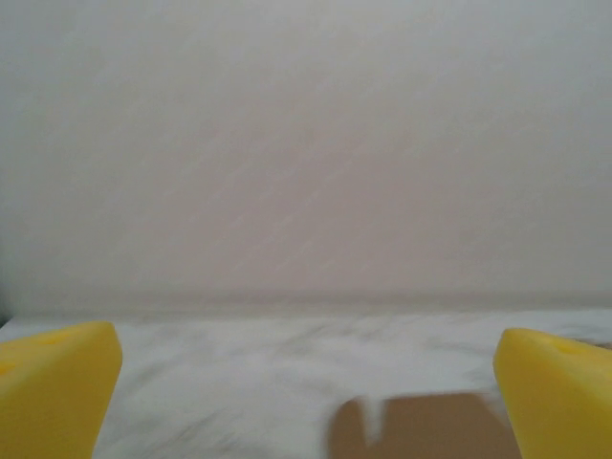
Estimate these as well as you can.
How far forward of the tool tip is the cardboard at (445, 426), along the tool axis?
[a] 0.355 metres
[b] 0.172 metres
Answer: [b] 0.172 metres
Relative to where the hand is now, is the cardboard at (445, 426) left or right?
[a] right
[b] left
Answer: [a] right
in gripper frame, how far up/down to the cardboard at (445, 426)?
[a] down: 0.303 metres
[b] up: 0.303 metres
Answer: [a] down: 0.303 metres
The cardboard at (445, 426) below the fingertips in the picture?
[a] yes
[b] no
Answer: [a] yes
